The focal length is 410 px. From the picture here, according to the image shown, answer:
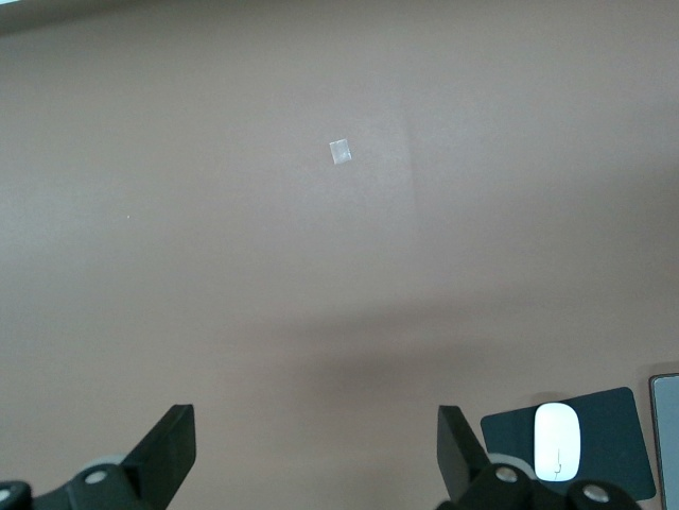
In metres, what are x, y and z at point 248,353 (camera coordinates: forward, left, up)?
(0.605, 0.138, -0.138)

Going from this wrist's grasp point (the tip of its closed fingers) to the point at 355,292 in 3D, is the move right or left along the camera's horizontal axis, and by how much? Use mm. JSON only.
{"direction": "right", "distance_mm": 29}

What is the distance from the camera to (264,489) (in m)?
0.62

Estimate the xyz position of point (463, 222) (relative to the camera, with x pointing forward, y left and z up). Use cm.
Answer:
(55.2, -16.2, 5.0)

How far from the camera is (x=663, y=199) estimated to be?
0.52 meters

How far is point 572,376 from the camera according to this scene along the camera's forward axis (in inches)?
21.95

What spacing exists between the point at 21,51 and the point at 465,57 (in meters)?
0.63

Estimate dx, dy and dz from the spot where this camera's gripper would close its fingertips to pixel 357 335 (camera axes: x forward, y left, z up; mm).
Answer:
(420, -30, -45)

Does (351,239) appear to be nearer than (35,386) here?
Yes

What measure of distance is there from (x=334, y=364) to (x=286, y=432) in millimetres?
130

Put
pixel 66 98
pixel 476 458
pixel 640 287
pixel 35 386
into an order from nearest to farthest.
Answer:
pixel 476 458 → pixel 640 287 → pixel 66 98 → pixel 35 386

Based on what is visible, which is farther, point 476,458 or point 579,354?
point 579,354

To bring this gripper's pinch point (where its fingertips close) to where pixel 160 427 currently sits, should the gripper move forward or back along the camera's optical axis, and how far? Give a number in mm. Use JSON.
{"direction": "back", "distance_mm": 35}

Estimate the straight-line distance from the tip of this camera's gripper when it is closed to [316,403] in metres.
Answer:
0.46

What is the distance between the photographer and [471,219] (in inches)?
21.68

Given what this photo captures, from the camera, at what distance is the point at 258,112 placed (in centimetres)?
56.5

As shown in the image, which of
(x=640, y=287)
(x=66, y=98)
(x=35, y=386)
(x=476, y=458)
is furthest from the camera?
(x=35, y=386)

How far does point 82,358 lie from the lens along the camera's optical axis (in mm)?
636

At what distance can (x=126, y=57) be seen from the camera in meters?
0.58

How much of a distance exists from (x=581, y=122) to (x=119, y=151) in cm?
63.5

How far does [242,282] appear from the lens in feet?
1.95

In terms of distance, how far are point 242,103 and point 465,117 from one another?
0.991 feet

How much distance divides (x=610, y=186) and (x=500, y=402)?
0.32 metres

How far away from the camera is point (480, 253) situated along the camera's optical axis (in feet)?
1.82

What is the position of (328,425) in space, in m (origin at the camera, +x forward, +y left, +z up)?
(0.603, 0.021, -0.244)

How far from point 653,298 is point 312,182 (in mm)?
478

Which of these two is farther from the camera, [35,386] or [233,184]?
[35,386]
